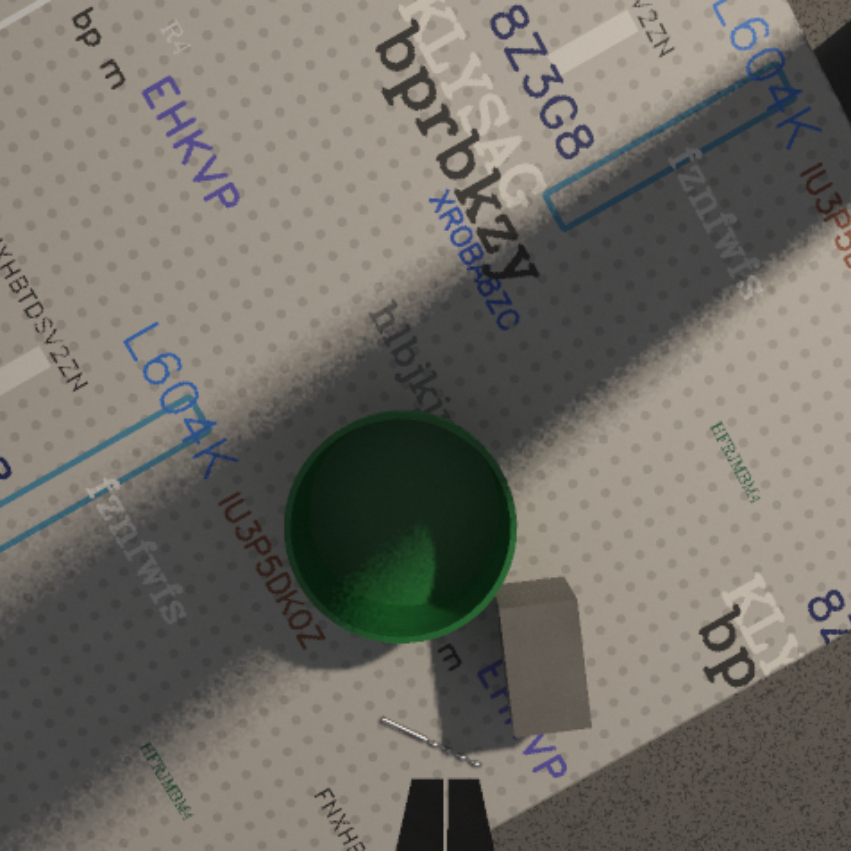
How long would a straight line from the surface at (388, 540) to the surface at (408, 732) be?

about 0.095 metres

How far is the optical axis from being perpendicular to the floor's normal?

about 86 deg

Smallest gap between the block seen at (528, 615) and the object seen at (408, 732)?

about 0.032 metres

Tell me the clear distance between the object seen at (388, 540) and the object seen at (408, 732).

about 0.053 metres

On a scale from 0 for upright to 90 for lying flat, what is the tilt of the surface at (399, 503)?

about 90 deg

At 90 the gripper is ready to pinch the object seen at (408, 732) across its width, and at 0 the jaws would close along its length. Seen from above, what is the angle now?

about 26 deg

